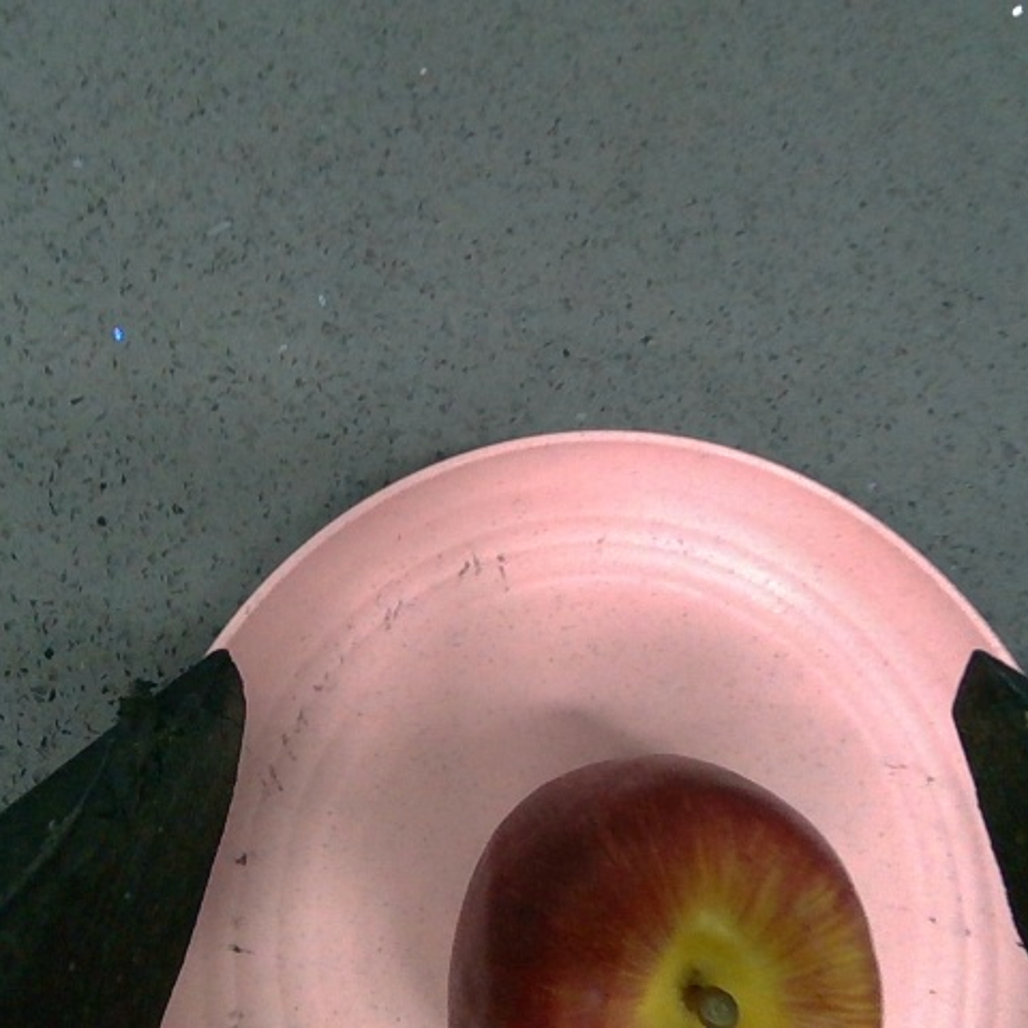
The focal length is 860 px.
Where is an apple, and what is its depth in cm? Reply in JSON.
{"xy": [652, 889], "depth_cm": 13.7}
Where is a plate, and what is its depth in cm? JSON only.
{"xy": [547, 605], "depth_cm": 22.0}
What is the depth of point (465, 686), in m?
0.211
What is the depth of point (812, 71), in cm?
32.6
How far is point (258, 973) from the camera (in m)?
0.182
